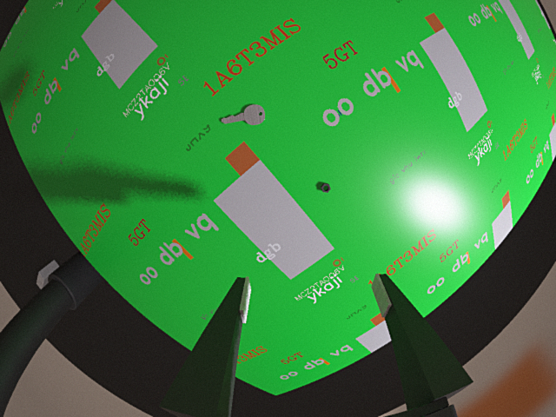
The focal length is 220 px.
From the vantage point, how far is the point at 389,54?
201 mm

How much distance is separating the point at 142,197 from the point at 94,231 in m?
0.120

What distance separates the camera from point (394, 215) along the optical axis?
26.5 centimetres

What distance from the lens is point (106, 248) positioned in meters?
0.268

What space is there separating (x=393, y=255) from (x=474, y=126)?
23.7 cm

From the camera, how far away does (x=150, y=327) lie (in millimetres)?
1459

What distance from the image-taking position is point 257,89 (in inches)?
8.45

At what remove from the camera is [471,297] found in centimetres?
154.1

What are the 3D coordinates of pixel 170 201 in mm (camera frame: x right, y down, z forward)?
(-129, -9, 249)

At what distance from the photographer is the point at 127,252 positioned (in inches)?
10.63

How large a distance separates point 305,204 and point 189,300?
219 mm

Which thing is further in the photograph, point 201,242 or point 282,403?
point 282,403

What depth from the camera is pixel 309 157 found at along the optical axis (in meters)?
0.240

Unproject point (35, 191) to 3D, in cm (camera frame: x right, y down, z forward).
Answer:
(-200.5, -14.0, 105.8)

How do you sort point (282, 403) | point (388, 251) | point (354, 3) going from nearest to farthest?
point (354, 3) → point (388, 251) → point (282, 403)

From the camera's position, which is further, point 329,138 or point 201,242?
point 201,242

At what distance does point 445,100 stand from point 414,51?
7.7 centimetres
